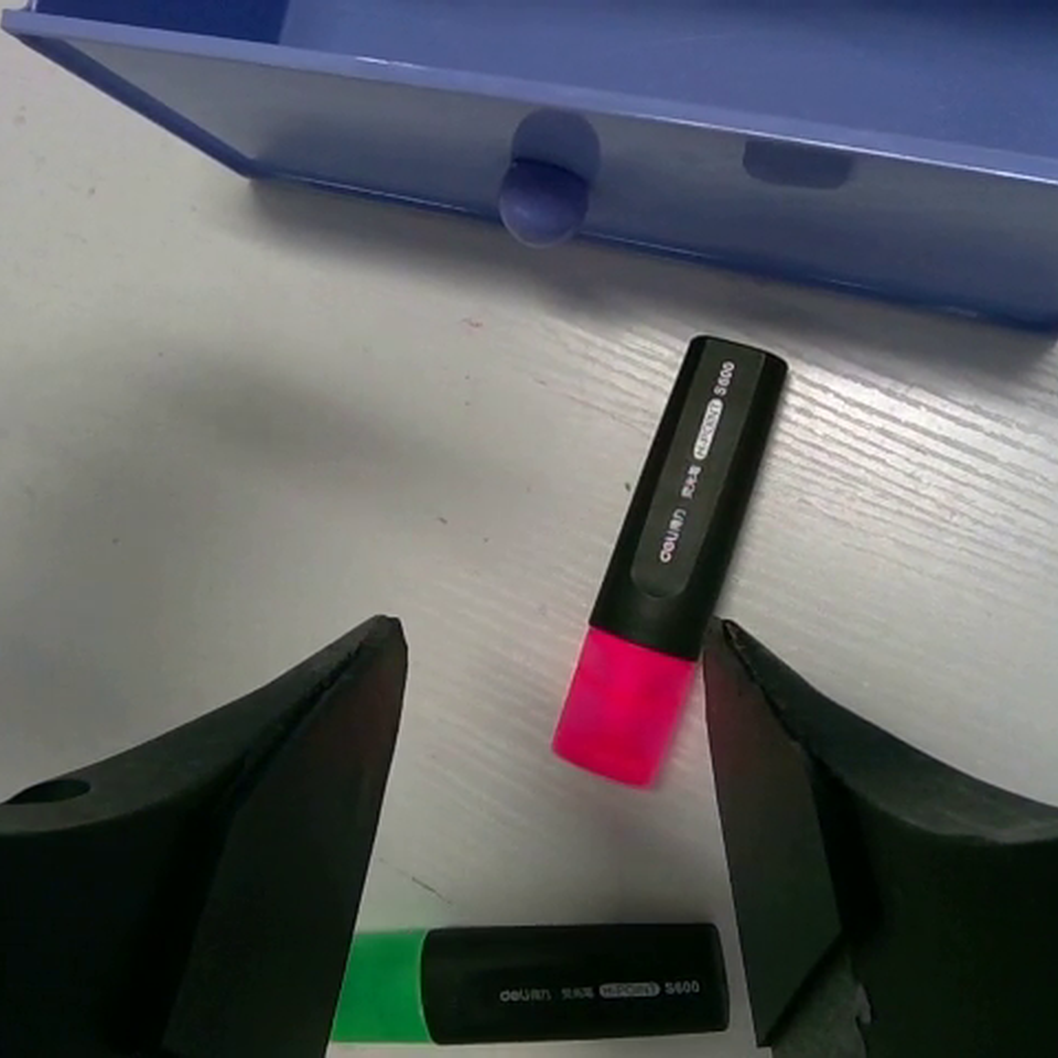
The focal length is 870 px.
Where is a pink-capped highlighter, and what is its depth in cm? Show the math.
Position in the image: (668, 563)
Opposite edges: (600, 775), (738, 345)
Size in the image = √((738 - 600)² + (775 - 345)²) = 452 px
Real size ≈ 10.4 cm
Distance = focal length × real size / size in the image = 870 × 10.4 / 452 = 20.0 cm
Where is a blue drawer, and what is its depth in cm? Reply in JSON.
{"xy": [957, 155], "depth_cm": 12.4}
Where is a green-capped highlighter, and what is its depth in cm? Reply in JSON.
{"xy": [516, 981], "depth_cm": 20.5}
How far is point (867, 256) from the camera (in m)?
0.176
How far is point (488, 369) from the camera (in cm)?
22.6
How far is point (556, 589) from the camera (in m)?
0.219
